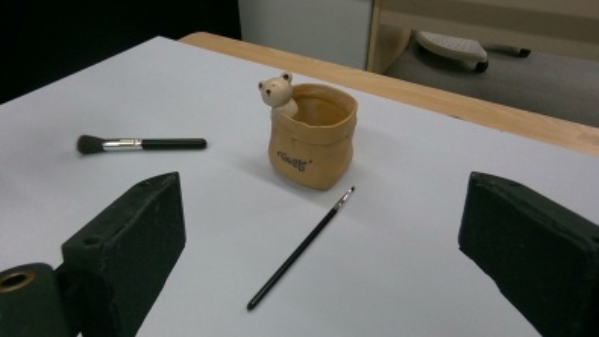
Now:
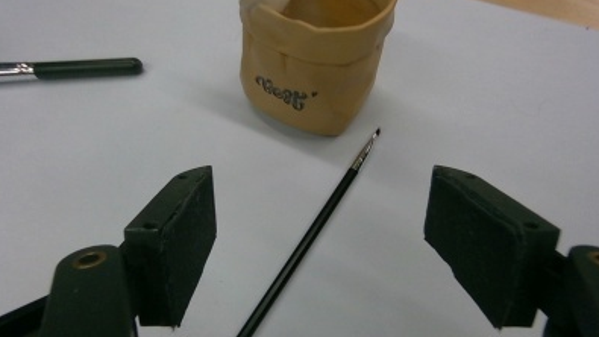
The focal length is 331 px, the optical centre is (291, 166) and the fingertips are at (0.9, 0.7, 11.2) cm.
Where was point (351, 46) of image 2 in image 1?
[329, 135]
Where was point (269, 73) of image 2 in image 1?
[285, 149]
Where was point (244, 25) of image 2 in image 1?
[272, 123]
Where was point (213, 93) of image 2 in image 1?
[249, 161]
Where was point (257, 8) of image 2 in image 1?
[279, 115]
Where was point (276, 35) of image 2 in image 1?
[289, 129]
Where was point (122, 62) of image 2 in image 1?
[195, 141]
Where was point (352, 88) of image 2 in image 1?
[333, 159]
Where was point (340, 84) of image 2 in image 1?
[325, 156]
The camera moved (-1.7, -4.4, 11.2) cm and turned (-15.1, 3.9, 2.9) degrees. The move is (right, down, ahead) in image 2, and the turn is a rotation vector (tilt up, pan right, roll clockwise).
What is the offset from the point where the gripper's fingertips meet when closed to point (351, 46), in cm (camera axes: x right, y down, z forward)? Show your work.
Match in image 1: (329, 135)
Lens distortion: small
Without the rotation = (329, 135) rotated by (15.1, -3.9, -2.9) degrees = (304, 42)
Shift in x = 304 - 351 = -47 px
Pixels from centre = 304 - 291 = 13 px
Depth = (focal length × move right - pixels from centre × move ahead) / shift = (331 × (-1.7) - 13 × 11.2) / (-47) = (-562.7 - 145.6) / (-47) = -708.3 / (-47) = 15.1 cm
Right of the camera = (x - centre x) × depth / focal length = (351 - 291) × 15.1 / 331 = 2.7 cm
Down from the camera = (y - centre y) × depth / focal length = (46 - 166) × 15.1 / 331 = -5.5 cm
From the fingertips = (right, down, depth) - fingertips = (2.7, -5.5, 15.1) - (0.9, 0.7, 11.2) = (1.8, -6.2, 3.9) cm
If I closed now, would that point be between the fingertips? no
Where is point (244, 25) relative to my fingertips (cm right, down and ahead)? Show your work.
Match in image 1: (272, 123)
Lens distortion: small
Without the rotation = (272, 123) rotated by (15.1, -3.9, -2.9) degrees = (242, 30)
Shift in y = 30 - 25 = 5 px, too small to triangulate
Depth by eye ≈ 16.5 cm
Right of the camera = (x - centre x) × depth / focal length = (244 - 291) × 16.5 / 331 = -2.3 cm
Down from the camera = (y - centre y) × depth / focal length = (25 - 166) × 16.5 / 331 = -7.0 cm
From the fingertips = (right, down, depth) - fingertips = (-2.3, -7.0, 16.5) - (0.9, 0.7, 11.2) = (-3.2, -7.7, 5.3) cm
If I closed now, would that point be between the fingertips? no
